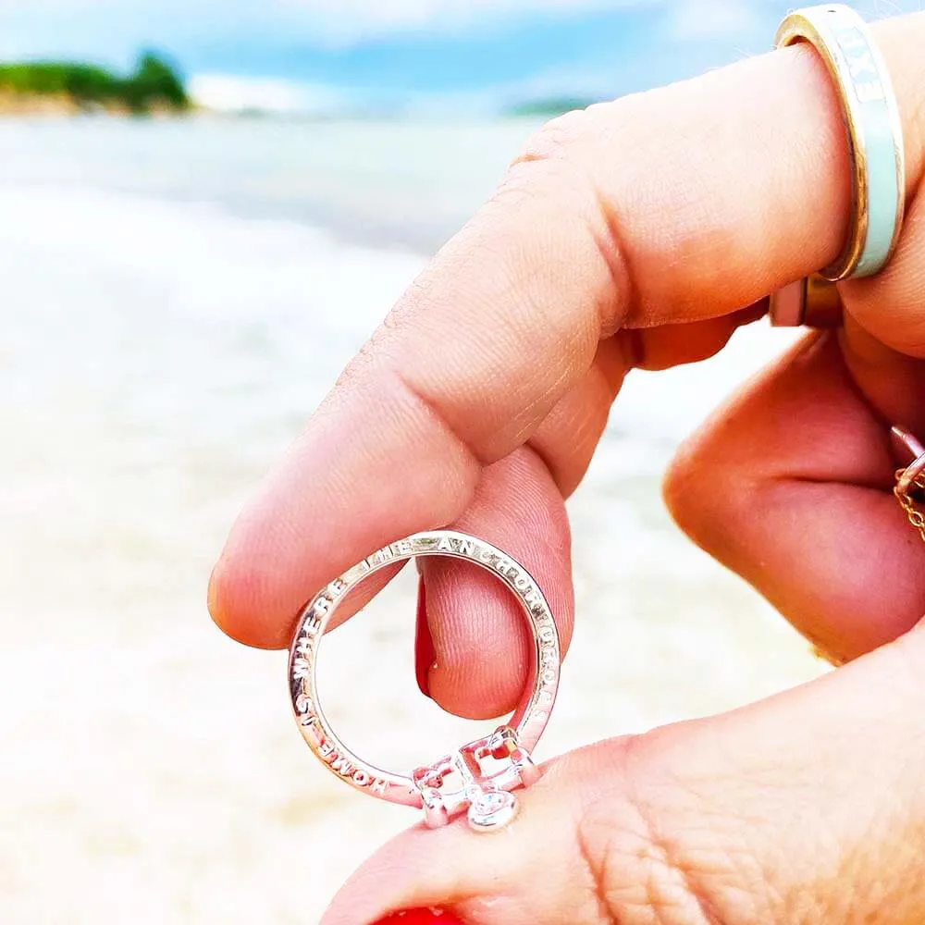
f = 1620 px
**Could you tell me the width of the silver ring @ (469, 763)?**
2.0 cm

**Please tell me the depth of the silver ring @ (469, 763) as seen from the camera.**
12.4 cm

